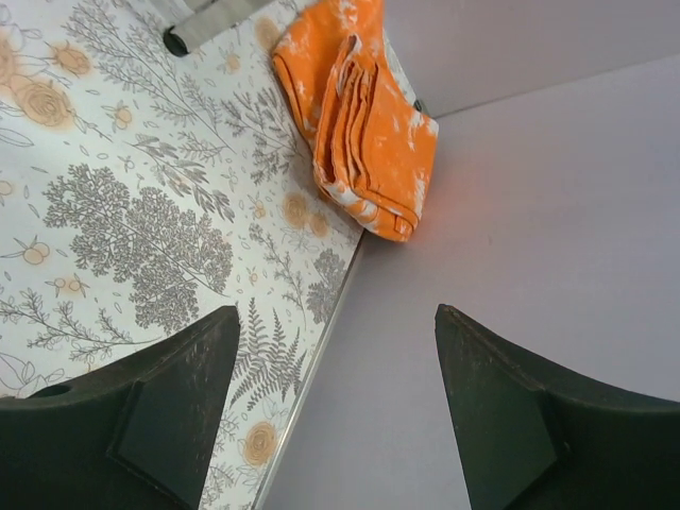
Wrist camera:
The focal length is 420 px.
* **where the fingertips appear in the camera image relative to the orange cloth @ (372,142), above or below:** below
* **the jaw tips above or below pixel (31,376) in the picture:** above
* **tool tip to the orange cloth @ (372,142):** 352 mm
